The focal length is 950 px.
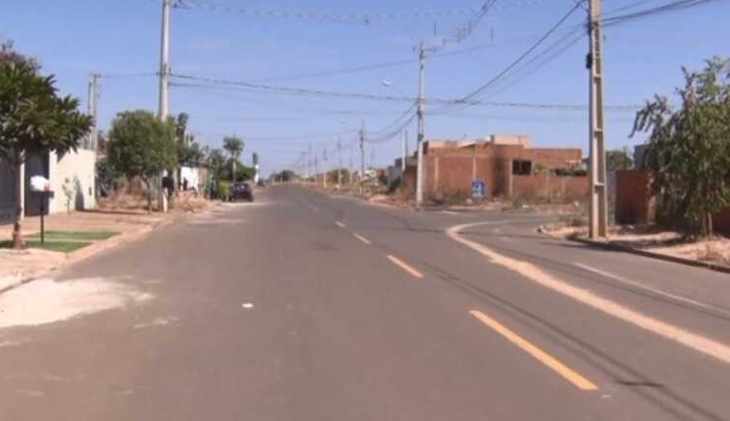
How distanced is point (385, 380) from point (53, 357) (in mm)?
3358

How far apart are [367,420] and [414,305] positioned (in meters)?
6.23

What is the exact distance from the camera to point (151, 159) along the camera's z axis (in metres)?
41.5

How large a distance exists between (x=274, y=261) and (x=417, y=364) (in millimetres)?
11081

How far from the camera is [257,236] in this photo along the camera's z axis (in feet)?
91.9

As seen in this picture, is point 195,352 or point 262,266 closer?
point 195,352

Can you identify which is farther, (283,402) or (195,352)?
(195,352)

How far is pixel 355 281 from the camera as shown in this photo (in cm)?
1587

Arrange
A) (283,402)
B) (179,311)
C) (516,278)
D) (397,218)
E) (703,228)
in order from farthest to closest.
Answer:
(397,218)
(703,228)
(516,278)
(179,311)
(283,402)

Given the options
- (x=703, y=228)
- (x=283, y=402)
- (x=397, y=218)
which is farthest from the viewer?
(x=397, y=218)

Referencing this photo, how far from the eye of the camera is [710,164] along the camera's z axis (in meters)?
24.3

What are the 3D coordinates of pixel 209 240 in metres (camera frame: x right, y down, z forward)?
(-4.31, 0.84, 26.40)

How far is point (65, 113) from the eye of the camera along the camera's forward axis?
803 inches

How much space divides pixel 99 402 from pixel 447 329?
183 inches

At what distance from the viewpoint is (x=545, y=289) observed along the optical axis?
49.8 ft

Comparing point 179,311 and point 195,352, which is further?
point 179,311

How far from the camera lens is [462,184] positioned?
78.3 m

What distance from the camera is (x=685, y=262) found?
72.7ft

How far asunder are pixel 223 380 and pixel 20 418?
177 centimetres

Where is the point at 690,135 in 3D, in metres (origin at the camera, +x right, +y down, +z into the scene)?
(8.35, -1.93, 24.46)

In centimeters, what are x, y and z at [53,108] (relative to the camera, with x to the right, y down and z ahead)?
(-656, -214, 2005)

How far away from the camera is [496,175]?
7896cm

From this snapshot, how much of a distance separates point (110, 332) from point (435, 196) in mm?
60242
